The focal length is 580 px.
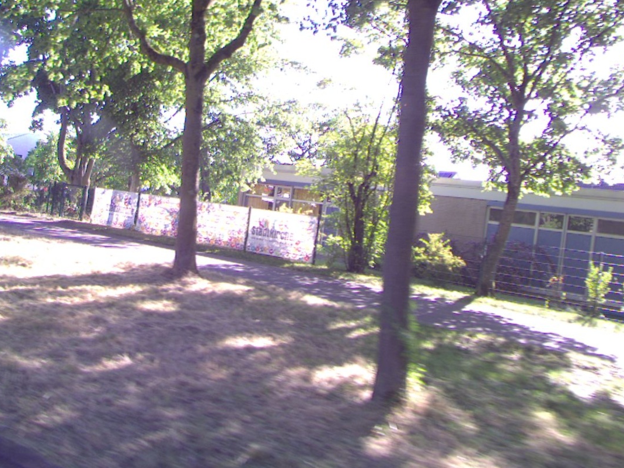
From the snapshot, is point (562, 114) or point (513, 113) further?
point (513, 113)

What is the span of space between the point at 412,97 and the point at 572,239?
18507 millimetres

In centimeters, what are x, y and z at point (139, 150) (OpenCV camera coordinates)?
(-648, -301, 2095)

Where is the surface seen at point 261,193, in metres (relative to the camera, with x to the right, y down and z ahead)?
(-2.46, -1.87, 27.37)

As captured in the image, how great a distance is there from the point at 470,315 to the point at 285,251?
742 cm

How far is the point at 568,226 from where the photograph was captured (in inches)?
836

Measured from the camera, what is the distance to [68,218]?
24345 millimetres

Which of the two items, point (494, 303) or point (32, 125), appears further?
point (32, 125)

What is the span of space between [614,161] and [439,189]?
7045mm

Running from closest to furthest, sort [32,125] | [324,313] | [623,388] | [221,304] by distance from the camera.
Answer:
[623,388]
[221,304]
[324,313]
[32,125]

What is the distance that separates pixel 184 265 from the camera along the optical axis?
400 inches

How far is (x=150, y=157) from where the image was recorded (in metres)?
21.4

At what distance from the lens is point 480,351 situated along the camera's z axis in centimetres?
845

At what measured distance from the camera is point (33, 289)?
747 centimetres

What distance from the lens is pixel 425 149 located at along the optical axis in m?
4.67

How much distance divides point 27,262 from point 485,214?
17.0 m

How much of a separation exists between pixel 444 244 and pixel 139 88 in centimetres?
1219

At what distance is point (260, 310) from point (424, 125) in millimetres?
4691

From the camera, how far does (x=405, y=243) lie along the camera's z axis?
4.70 m

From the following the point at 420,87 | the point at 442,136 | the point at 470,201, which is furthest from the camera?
the point at 470,201

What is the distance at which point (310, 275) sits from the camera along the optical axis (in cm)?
1508

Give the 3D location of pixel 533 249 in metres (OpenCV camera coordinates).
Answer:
(7.77, 0.50, 21.71)

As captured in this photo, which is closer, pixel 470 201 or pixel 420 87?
pixel 420 87
